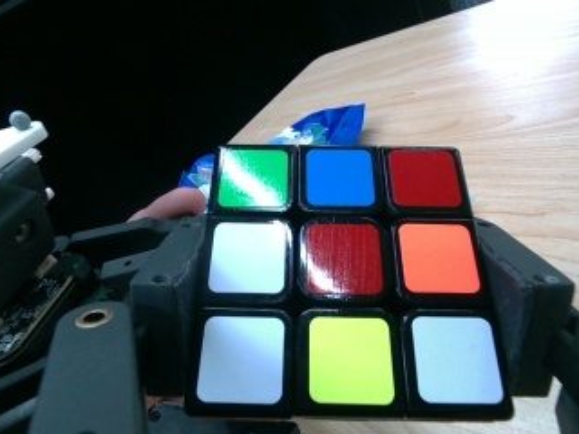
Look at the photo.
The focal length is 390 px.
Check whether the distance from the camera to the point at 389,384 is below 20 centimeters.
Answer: yes
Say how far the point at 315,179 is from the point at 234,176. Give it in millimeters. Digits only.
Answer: 22
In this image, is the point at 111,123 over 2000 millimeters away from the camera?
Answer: no
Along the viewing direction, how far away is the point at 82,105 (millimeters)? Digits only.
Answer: 1027
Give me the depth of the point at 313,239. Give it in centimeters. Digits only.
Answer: 9.3
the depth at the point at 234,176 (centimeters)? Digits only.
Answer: 10.8
